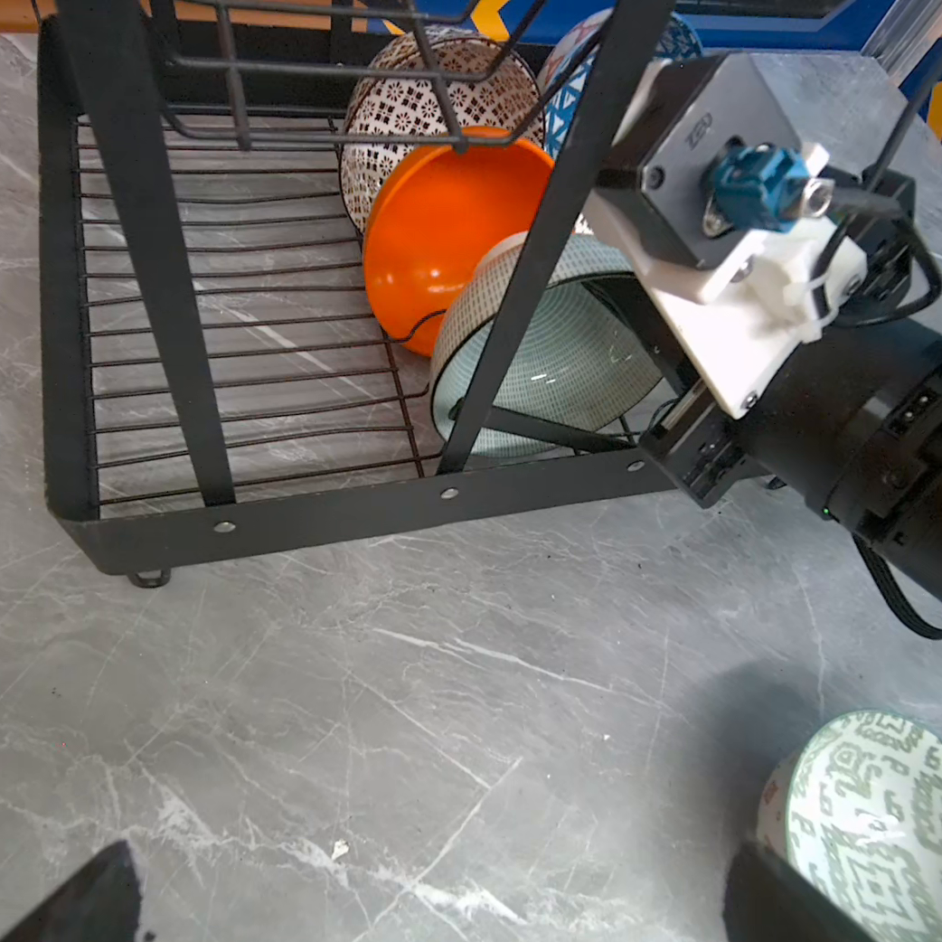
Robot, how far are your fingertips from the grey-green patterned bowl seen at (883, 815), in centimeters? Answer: 31.2 cm.
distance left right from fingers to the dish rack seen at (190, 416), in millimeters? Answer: Left: 74 mm.
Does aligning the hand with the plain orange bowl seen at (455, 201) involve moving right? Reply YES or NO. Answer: YES.
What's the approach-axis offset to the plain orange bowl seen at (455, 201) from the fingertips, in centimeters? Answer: 29.3 cm.
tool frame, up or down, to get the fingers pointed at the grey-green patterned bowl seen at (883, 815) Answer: Down.
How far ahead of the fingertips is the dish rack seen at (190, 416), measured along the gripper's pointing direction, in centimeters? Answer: 12.3 cm.
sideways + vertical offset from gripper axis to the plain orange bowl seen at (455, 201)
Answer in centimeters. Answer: Right: 1.4 cm, up: 8.9 cm.
